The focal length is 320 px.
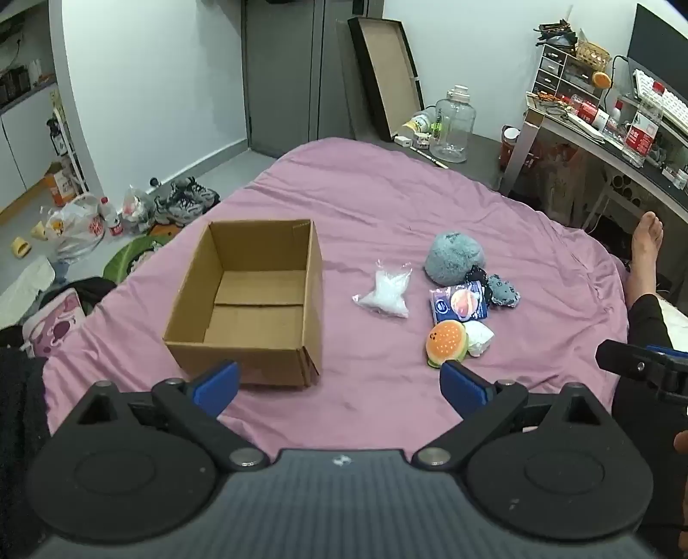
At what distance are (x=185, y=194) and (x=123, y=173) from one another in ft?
1.10

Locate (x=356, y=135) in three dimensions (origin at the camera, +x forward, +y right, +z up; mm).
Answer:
(872, 48, 449)

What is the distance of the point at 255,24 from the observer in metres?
1.16

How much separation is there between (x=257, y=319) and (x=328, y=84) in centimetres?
126.3

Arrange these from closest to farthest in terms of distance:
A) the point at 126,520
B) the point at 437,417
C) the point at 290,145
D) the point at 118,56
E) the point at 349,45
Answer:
the point at 126,520, the point at 437,417, the point at 349,45, the point at 118,56, the point at 290,145

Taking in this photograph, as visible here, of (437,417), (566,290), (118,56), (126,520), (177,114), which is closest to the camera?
(126,520)

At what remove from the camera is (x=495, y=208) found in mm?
616

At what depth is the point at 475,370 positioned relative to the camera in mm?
361

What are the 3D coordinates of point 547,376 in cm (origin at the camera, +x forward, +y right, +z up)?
(36.4, 28.7, -12.4)

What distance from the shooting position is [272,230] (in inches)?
17.07

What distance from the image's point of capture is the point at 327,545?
3.9 centimetres

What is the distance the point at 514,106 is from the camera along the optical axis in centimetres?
89.5

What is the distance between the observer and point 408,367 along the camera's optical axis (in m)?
0.38

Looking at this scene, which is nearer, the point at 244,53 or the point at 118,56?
the point at 118,56

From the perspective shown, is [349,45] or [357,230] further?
[349,45]

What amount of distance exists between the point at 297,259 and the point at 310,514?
0.43 m

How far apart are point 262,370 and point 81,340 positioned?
12.79 inches

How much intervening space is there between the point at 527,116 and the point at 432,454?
29.92 inches

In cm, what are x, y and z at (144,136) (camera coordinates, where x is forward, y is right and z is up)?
(112.7, -88.3, 68.2)

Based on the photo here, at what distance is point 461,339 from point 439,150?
2.251 feet

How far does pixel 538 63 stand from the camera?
644mm

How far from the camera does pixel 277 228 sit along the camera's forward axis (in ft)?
1.41

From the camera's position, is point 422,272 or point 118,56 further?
point 118,56
